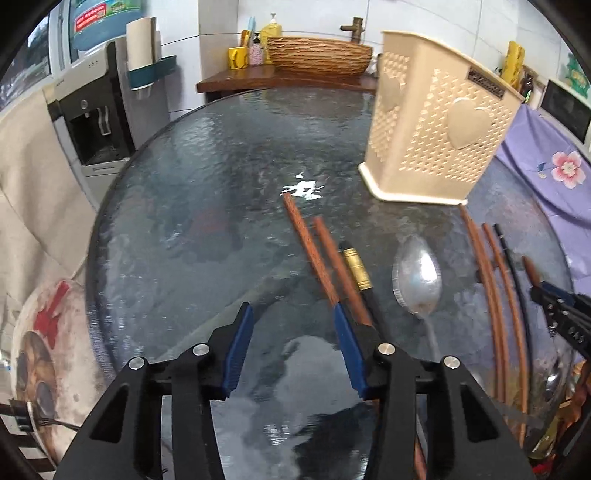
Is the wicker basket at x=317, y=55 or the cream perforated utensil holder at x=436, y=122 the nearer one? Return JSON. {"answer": "cream perforated utensil holder"}
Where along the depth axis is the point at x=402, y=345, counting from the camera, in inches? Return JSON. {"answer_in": 4.8}
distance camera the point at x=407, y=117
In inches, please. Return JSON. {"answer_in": 5.3}
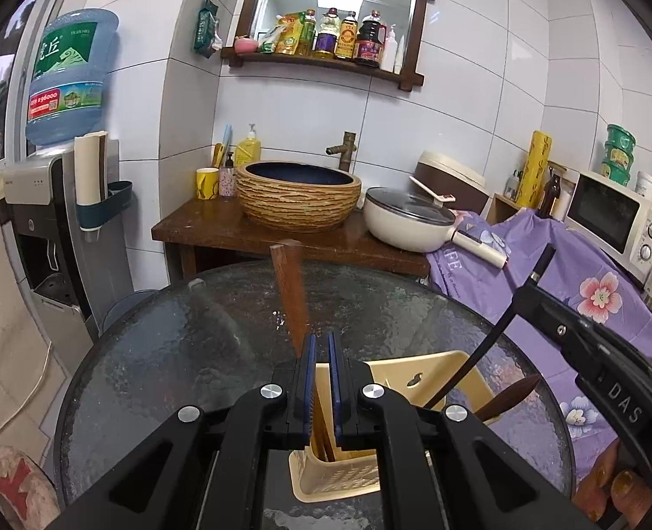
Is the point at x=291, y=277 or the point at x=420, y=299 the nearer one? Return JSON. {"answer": "point at x=291, y=277"}
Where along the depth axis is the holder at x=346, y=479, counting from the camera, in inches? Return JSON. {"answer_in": 5.6}
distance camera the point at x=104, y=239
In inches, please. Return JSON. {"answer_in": 23.1}
